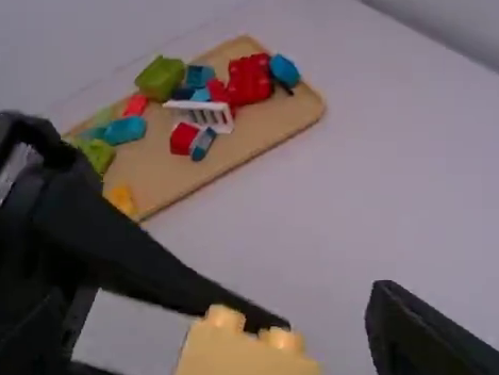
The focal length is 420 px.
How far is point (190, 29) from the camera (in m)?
0.807
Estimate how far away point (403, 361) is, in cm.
7.7
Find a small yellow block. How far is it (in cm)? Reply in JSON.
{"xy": [120, 196], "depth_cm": 51.0}
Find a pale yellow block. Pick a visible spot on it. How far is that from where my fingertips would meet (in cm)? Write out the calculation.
Where the fingertips would meet: pixel (218, 306), depth ≈ 9.5 cm
Pale yellow block: pixel (229, 365), depth ≈ 9.1 cm
Forward = object depth - fingertip depth = 9.1 - 9.5 = -0.4 cm
Right of the fingertips ≈ 0.2 cm
Down from the fingertips ≈ 1.2 cm
Total distance = √(forward² + right² + down²) = √((-0.4)² + 0.2² + 1.2²) = 1.3 cm
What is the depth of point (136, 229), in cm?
11.5
